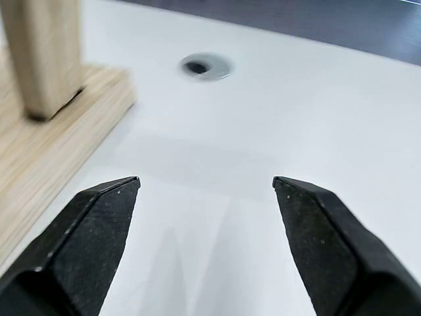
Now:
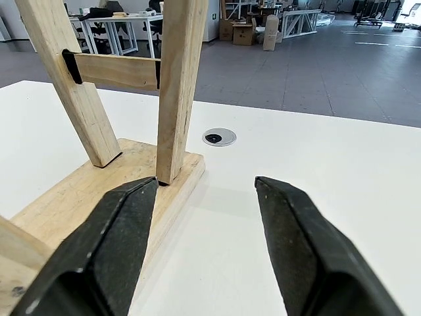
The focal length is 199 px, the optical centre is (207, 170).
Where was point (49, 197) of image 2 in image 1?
out of view
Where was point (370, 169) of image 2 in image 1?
[383, 143]
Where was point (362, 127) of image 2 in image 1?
[371, 86]
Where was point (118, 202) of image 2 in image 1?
on the gripper
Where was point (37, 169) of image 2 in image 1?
out of view
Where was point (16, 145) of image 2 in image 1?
out of view
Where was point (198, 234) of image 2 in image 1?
hidden
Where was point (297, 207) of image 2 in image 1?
on the gripper
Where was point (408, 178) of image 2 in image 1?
out of view
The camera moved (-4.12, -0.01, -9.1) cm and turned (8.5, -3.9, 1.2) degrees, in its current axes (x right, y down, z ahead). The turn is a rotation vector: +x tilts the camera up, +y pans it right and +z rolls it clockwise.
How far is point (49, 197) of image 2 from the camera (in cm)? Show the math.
Same point in image 1: out of view, so can't triangulate
Depth: about 21.3 cm
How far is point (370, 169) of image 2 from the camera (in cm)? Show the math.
Same point in image 1: (383, 143)
Lens distortion: small
Without the rotation = (383, 143) rotated by (-8.5, 3.9, -1.2) degrees = (406, 168)
Parallax in x = 406 - 370 = 36 px
Pixels from centre = 406 - 207 = 199 px
Depth = (focal length * move right - pixels from centre * move ahead) / parallax = (199 * (-4.12) - 199 * (-9.1)) / 36 = (-819.88 - (-1810.9)) / 36 = 991.02 / 36 = 27.5 cm
